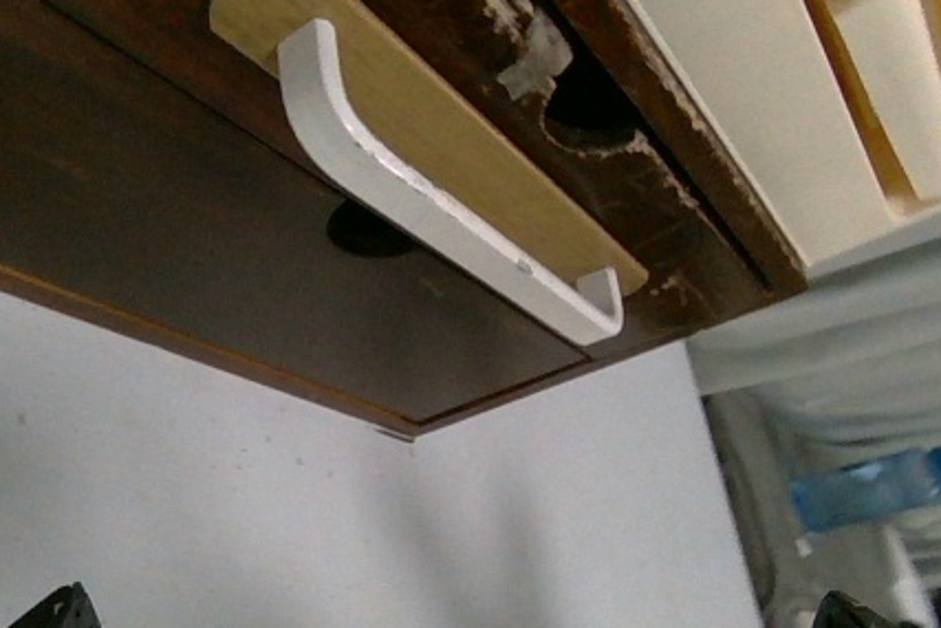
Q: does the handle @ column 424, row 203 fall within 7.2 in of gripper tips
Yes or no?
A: yes
